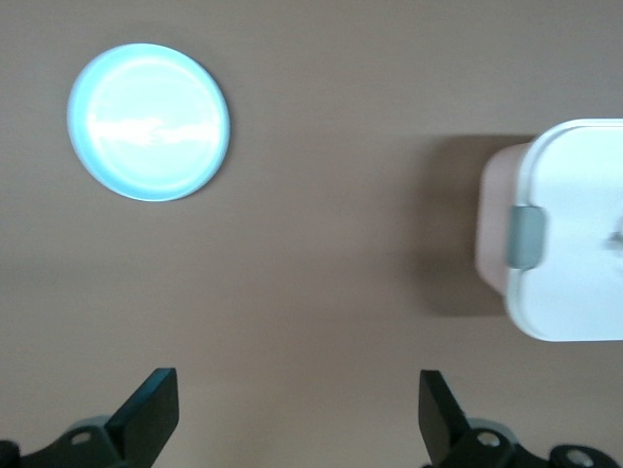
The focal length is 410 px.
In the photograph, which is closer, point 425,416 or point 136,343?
point 425,416

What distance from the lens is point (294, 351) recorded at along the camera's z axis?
58.5cm

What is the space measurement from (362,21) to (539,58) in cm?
24.1

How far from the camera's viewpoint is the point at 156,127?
1.680ft

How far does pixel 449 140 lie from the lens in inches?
21.31

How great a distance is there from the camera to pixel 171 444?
0.601 m

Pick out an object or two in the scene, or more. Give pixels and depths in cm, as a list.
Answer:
- box [579, 228]: 41.1 cm
- blue plate [148, 122]: 51.0 cm

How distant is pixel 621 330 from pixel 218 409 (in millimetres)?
524

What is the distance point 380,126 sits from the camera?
0.533m

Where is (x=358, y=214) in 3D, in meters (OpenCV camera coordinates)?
(0.063, -0.026, 0.553)

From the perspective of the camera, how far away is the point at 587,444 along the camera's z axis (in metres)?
0.643

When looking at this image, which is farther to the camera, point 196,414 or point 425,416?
point 196,414

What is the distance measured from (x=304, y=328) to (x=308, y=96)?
313 millimetres

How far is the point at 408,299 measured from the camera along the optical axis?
58.0 cm

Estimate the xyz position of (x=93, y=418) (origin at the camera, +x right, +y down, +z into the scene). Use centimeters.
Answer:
(-29.6, 25.1, 55.9)

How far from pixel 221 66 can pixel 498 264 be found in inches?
16.40

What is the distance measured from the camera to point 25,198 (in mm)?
526

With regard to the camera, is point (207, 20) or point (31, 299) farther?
point (31, 299)
